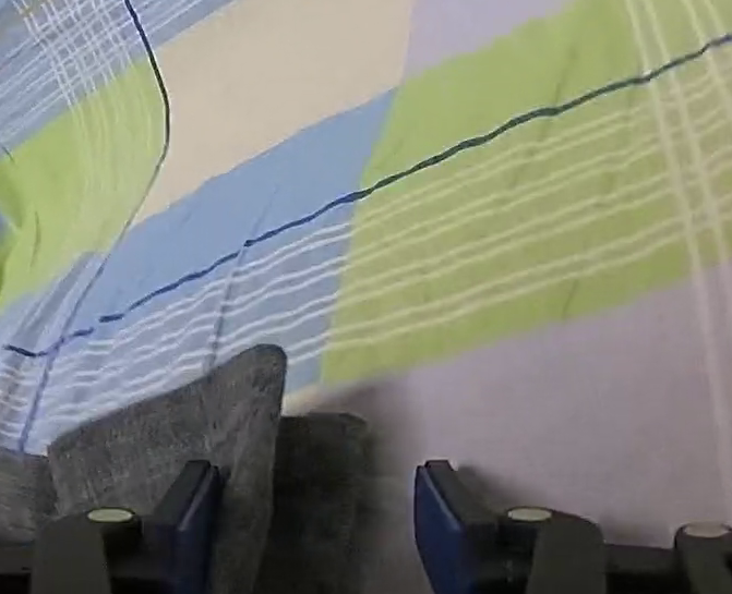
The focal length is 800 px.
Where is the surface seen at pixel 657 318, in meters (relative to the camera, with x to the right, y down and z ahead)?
(0.056, 0.004, 0.147)

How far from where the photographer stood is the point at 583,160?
0.635 ft

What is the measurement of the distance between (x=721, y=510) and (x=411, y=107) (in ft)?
0.636

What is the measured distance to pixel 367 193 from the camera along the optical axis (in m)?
0.255

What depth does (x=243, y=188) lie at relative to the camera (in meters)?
0.322

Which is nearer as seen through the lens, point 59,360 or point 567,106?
point 567,106

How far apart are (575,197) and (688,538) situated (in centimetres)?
11.2

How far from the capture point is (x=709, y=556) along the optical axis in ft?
0.273

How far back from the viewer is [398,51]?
31.4 centimetres

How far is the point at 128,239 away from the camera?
0.366 metres

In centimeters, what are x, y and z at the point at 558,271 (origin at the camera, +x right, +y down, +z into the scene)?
(4.3, -0.6, 17.4)

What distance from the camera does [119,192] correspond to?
0.408 m

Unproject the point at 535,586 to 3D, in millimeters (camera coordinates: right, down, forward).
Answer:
(18, 31, 80)

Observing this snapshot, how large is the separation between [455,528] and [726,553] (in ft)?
0.116

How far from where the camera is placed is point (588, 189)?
0.609 feet

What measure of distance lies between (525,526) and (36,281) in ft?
1.237

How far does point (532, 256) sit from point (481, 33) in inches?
5.06

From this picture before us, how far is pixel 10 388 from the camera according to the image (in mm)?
338

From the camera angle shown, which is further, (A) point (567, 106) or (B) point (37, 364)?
(B) point (37, 364)

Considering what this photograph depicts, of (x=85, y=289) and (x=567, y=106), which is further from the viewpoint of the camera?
(x=85, y=289)

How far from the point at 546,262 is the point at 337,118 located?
15.2cm
